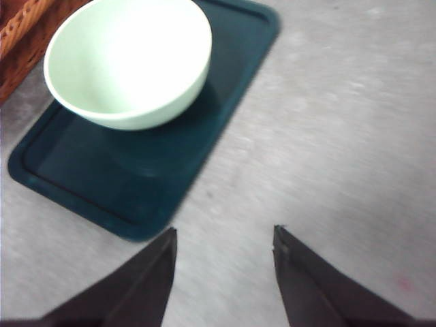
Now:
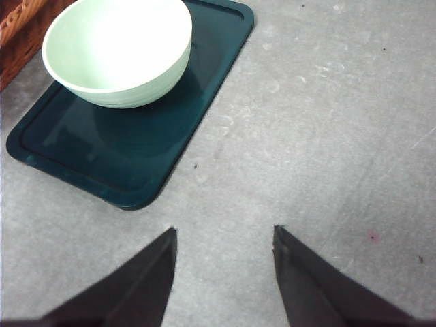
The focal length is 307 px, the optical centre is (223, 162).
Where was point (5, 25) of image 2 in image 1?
[5, 34]
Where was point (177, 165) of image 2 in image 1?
[190, 194]
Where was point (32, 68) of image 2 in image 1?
[36, 77]
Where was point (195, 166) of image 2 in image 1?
[210, 195]
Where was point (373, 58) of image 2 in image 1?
[414, 74]
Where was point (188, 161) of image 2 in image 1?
[202, 189]
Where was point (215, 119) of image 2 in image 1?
[233, 141]
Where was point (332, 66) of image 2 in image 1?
[367, 82]
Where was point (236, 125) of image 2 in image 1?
[255, 149]
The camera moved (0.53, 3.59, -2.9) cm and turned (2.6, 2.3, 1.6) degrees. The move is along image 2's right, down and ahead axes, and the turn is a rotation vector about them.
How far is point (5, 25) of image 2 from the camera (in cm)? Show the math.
Same point in image 1: (5, 34)
Lens distortion: small
Corrected for the turn = (5, 34) rotated by (-2.6, -2.3, -1.6) degrees = (-13, 53)
Parallax in y = 53 − 25 = 28 px
Pixels from centre = 53 − 162 = -109 px
Depth = (focal length × move down − pixels from centre × move ahead) / parallax = (307 × 3.59 − (-109) × (-2.9)) / 28 = (1102.13 − 316.1) / 28 = 786.03 / 28 = 28.1 cm
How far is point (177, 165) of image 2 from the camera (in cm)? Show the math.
Same point in image 1: (190, 194)
Lens distortion: small
Corrected for the turn = (190, 194) rotated by (-2.6, -2.3, -1.6) degrees = (178, 209)
Parallax in y = 209 − 165 = 44 px
Pixels from centre = 209 − 162 = 47 px
Depth = (focal length × move down − pixels from centre × move ahead) / parallax = (307 × 3.59 − 47 × (-2.9)) / 44 = (1102.13 − (-136.3)) / 44 = 1238.43 / 44 = 28.1 cm
